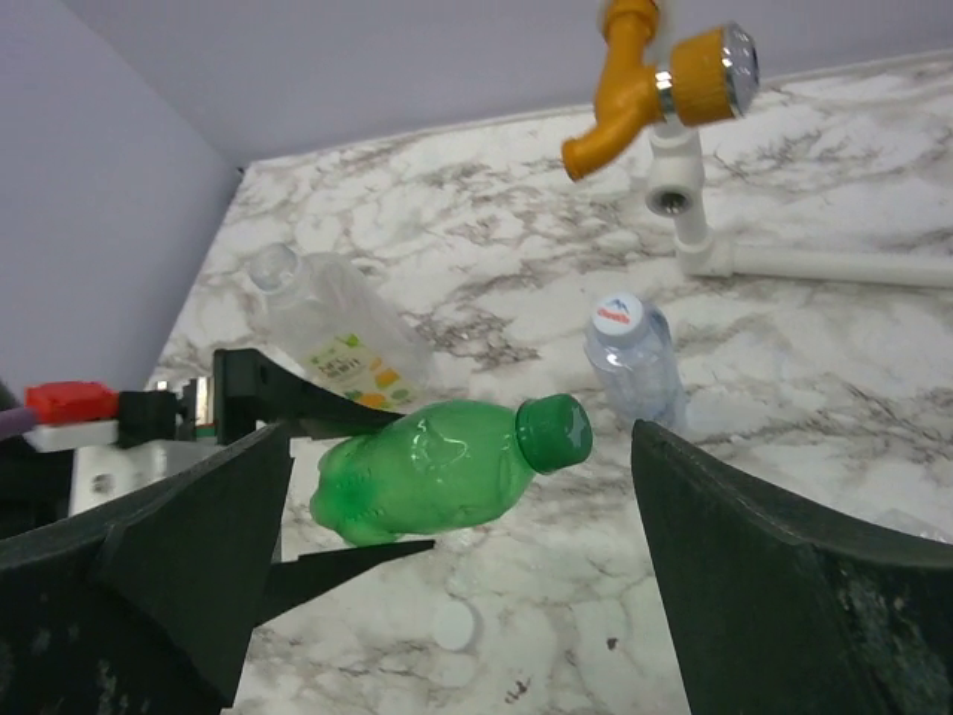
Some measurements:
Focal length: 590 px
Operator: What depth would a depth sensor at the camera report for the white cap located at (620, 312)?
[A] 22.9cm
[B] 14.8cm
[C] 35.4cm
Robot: [C]
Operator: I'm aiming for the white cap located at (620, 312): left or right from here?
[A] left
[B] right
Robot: [B]
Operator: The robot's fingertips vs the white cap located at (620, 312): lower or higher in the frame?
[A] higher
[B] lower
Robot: [B]
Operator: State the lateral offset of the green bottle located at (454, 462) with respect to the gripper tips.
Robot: 0.5cm to the left
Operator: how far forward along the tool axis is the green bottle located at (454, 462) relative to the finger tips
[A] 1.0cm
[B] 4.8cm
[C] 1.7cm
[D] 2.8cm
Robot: [B]
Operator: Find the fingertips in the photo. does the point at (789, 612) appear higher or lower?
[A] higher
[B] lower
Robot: [B]
